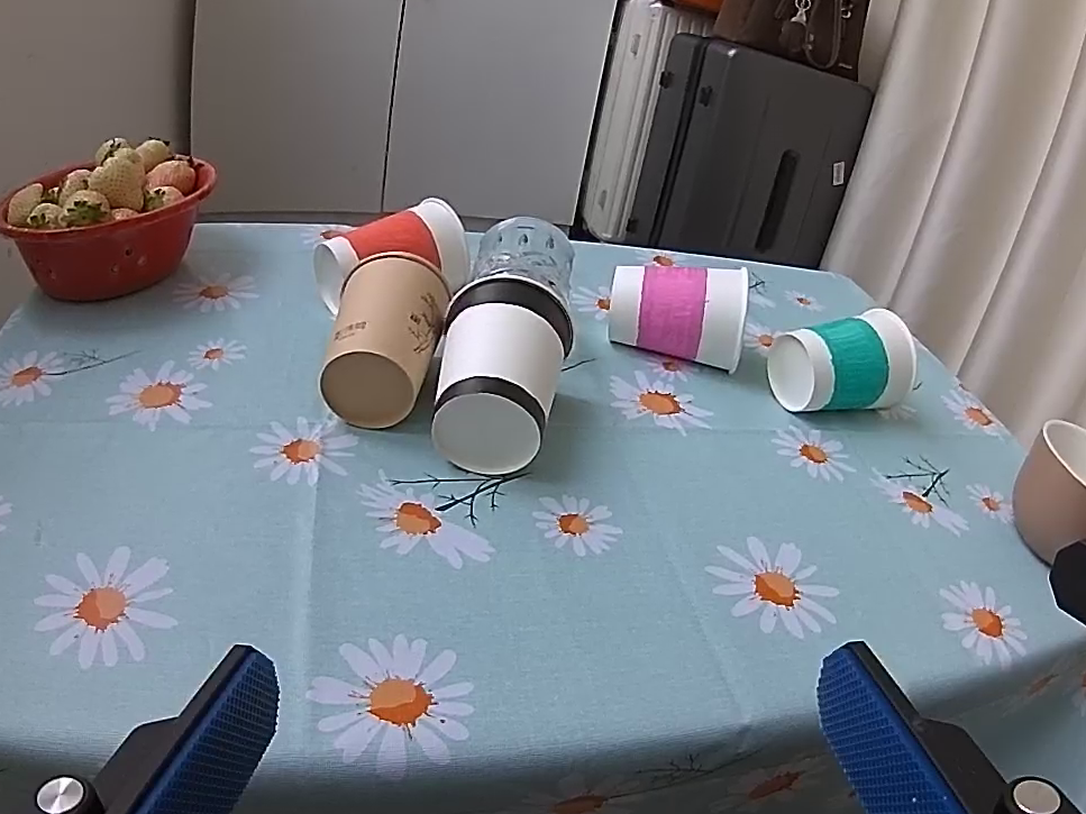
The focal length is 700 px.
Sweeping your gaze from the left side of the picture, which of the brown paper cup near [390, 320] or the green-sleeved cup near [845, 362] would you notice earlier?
The brown paper cup

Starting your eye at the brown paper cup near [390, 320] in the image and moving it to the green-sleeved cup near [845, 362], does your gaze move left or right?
Right

